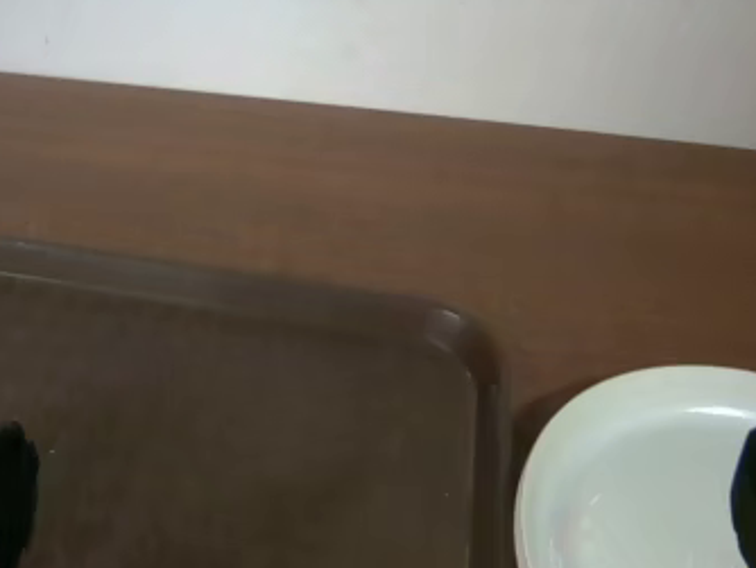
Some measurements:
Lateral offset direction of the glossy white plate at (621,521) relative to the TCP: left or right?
Compared with the jaws, the glossy white plate is off to the right.
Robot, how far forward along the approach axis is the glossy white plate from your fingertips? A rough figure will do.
Projected onto the approach axis, the distance from the fingertips to the glossy white plate comes to 13 cm.
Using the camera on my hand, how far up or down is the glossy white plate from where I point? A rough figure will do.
The up/down move of the end effector in its own frame that lines it up with the glossy white plate is 16 cm down.
